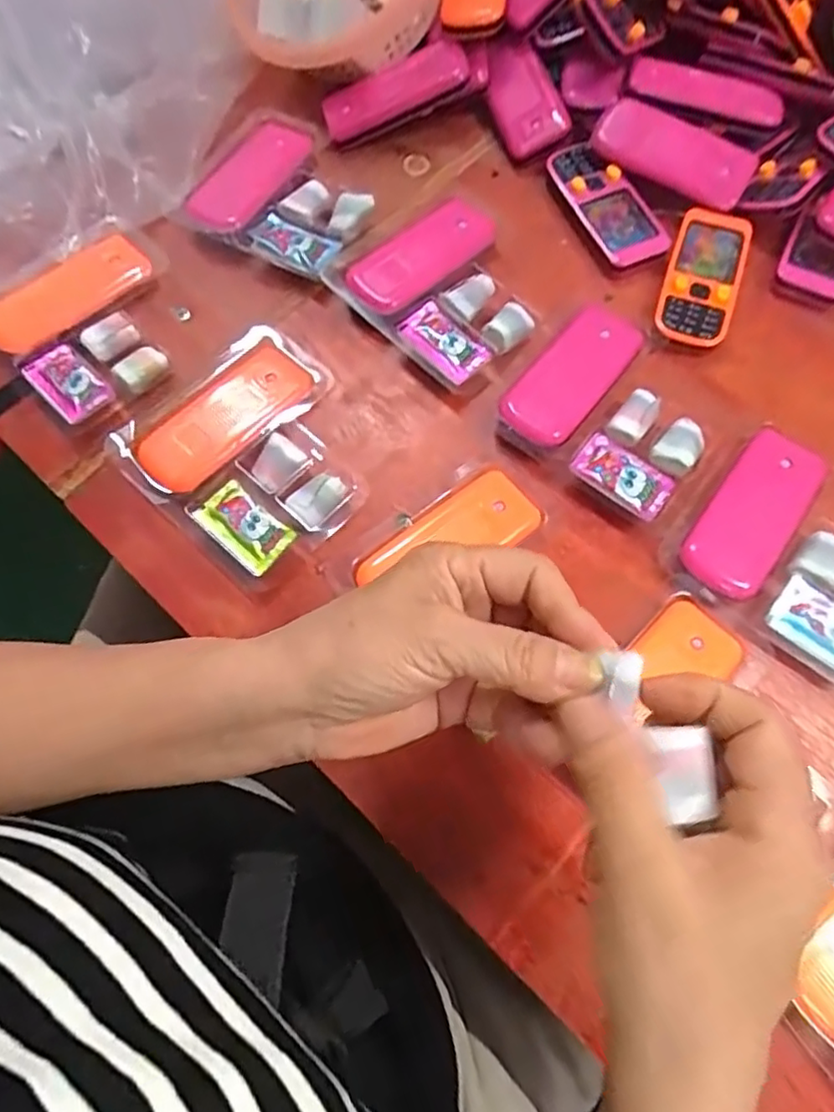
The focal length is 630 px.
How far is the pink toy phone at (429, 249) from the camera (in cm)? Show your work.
Edges: (360, 300), (487, 214)
Real size parallel to the image plane ≈ 9.9 cm
Size in the image = √((487 − 360)² + (300 − 214)²) = 153 px
Distance = focal length × real size / size in the image = 630 × 9.9 / 153 = 40.8 cm
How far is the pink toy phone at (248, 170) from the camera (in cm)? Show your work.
Edges: (300, 128), (200, 228)
Real size parallel to the image plane ≈ 9.6 cm
Size in the image = √((300 − 200)² + (228 − 128)²) = 141 px
Distance = focal length × real size / size in the image = 630 × 9.6 / 141 = 42.9 cm
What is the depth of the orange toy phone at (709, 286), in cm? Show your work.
Edges: (721, 213), (685, 346)
Real size parallel to the image plane ≈ 8.7 cm
Size in the image = √((721 − 685)² + (346 − 213)²) = 138 px
Distance = focal length × real size / size in the image = 630 × 8.7 / 138 = 39.7 cm
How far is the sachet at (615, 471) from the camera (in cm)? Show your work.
Edges: (579, 449), (664, 506)
Real size parallel to the image plane ≈ 5.7 cm
Size in the image = √((664 − 579)² + (506 − 449)²) = 102 px
Distance = focal length × real size / size in the image = 630 × 5.7 / 102 = 35.2 cm
